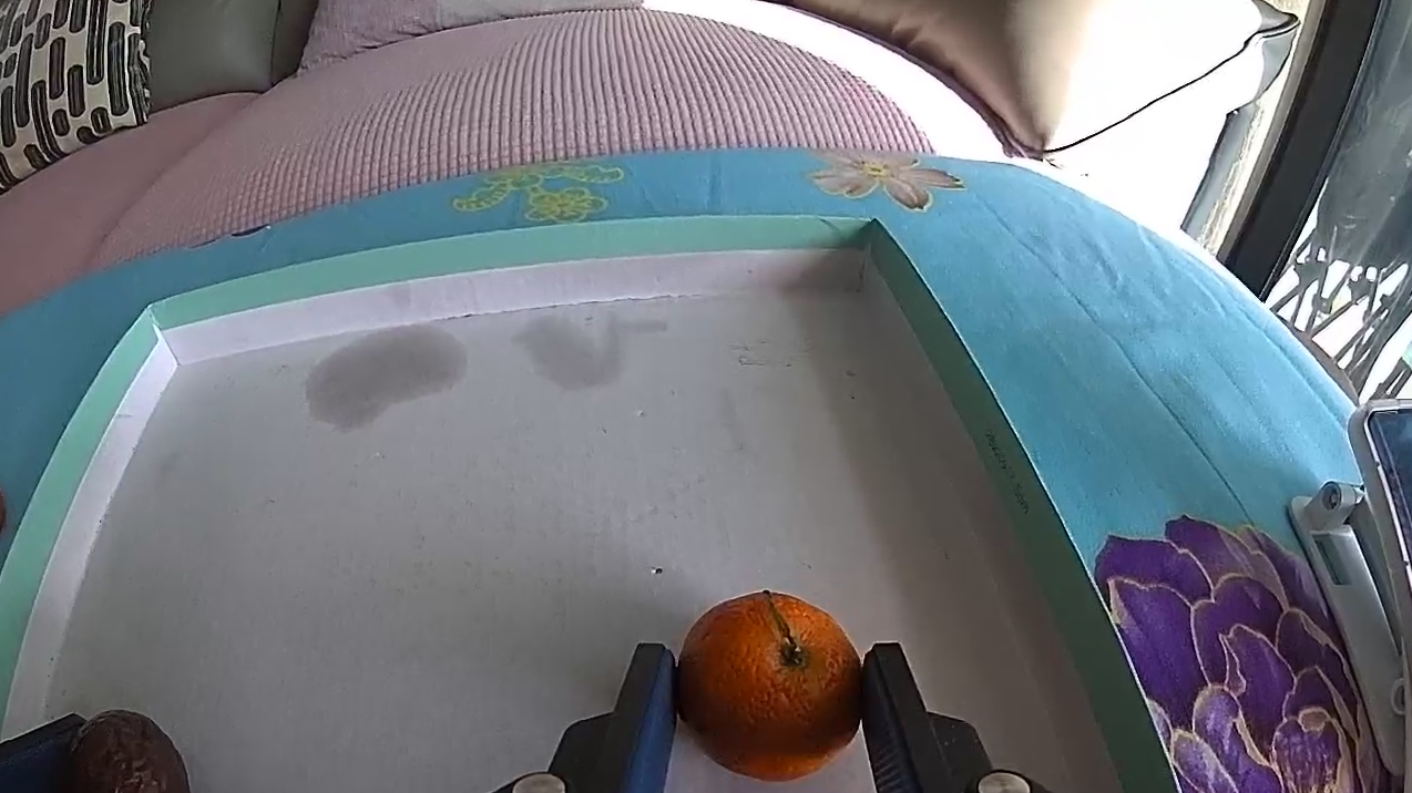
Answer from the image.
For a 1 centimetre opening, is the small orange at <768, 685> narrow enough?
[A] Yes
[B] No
[B]
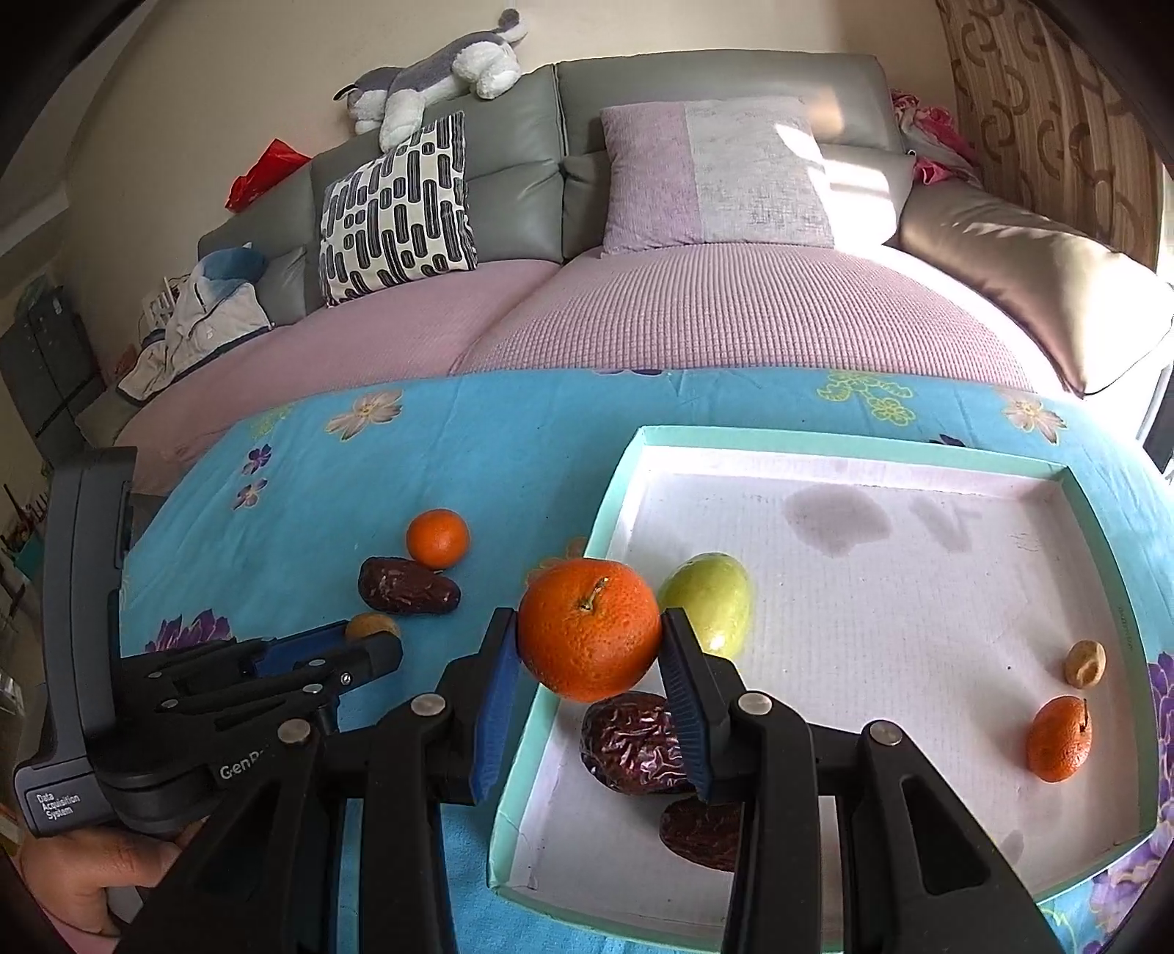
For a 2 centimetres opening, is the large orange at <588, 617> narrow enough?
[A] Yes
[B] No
[B]
